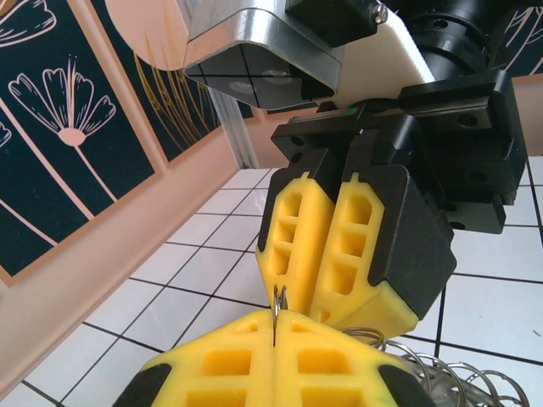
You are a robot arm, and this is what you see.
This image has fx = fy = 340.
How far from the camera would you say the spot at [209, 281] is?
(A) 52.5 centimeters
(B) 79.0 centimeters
(A) 52.5 centimeters
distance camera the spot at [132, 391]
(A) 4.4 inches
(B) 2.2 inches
(B) 2.2 inches
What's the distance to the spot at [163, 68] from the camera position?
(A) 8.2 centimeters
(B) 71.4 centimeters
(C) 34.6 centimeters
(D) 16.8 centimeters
(B) 71.4 centimeters
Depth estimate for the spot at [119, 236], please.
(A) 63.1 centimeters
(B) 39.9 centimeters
(A) 63.1 centimeters
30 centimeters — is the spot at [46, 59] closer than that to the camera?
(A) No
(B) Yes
(A) No
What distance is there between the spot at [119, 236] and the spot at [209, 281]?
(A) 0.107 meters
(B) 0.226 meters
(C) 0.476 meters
(B) 0.226 meters
